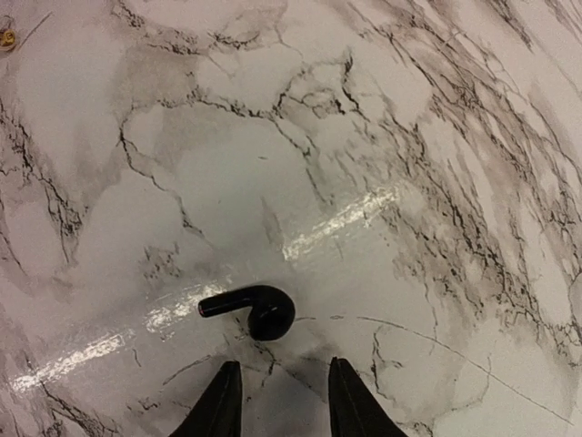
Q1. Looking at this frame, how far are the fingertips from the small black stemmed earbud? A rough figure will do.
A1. 2 cm

